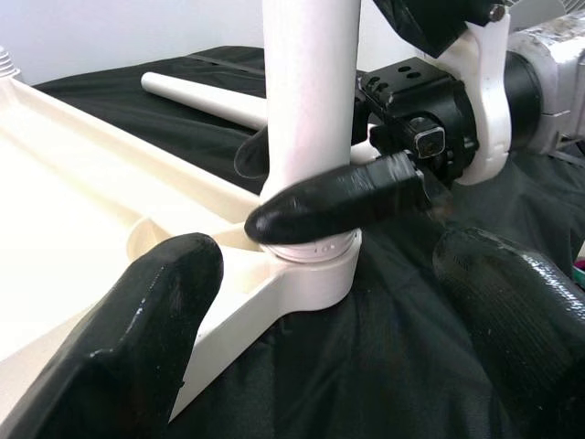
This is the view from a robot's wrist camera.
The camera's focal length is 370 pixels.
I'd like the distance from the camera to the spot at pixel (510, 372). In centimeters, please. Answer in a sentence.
In camera coordinates, the spot at pixel (510, 372) has a depth of 7.0 centimeters.
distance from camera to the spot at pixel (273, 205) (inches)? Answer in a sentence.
The camera sees the spot at pixel (273, 205) at a depth of 5.8 inches.
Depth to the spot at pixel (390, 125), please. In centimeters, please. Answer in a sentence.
The spot at pixel (390, 125) is at a depth of 16.2 centimeters.
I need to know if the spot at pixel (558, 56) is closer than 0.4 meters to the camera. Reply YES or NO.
YES
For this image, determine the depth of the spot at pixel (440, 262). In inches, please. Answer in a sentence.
The distance from the camera to the spot at pixel (440, 262) is 3.8 inches.
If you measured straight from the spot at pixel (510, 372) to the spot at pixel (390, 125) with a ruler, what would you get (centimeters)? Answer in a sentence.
The distance from the spot at pixel (510, 372) to the spot at pixel (390, 125) is 11.6 centimeters.
